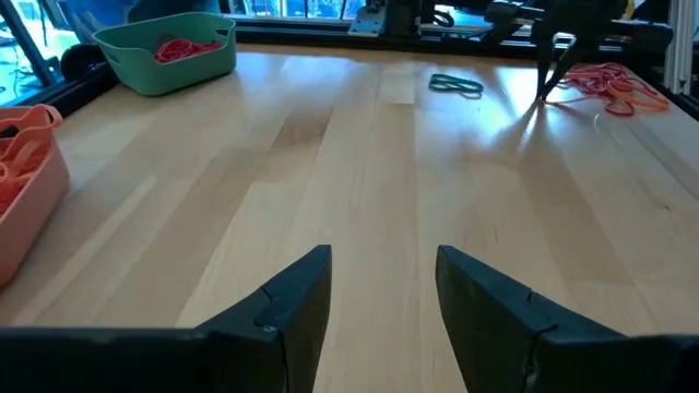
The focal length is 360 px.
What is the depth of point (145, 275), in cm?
22.3
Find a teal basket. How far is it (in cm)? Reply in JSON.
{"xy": [182, 27], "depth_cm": 48.5}
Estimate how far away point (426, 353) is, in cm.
18.9
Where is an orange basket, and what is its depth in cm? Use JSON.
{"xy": [33, 164], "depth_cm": 25.4}
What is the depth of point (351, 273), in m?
0.228
